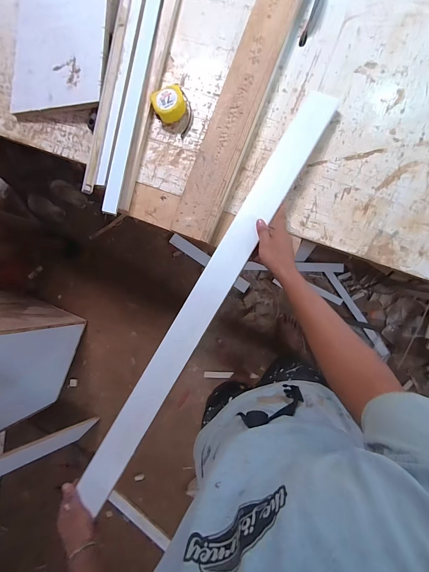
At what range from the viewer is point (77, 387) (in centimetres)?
178.5

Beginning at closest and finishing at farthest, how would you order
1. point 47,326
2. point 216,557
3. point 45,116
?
1. point 216,557
2. point 45,116
3. point 47,326

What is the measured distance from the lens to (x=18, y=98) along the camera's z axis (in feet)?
2.36

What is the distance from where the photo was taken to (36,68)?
715 millimetres

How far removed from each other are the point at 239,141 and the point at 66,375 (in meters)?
1.86

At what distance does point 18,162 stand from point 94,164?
1420mm

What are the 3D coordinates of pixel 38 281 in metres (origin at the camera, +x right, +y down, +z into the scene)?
(-1.234, -0.032, 1.804)

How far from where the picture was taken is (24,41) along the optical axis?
736 mm

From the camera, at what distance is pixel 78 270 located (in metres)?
1.79

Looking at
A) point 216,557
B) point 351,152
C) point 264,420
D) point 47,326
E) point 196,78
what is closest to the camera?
point 216,557

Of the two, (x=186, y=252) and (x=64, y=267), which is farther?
(x=64, y=267)

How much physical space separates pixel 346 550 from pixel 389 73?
82.8 cm

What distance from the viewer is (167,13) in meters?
0.66

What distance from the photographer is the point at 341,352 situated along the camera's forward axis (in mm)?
432

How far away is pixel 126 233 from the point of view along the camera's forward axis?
1.71m

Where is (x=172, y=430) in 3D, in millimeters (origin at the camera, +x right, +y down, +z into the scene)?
(-267, 907, 1625)

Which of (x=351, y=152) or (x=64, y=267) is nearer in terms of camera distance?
(x=351, y=152)

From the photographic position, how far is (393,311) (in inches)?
51.57

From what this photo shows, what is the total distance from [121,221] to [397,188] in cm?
154.0

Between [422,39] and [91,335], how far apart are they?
2.01 metres

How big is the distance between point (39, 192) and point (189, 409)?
1.77 m

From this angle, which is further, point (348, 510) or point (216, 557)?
point (216, 557)

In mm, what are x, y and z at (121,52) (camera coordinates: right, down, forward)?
(-232, -581, 642)
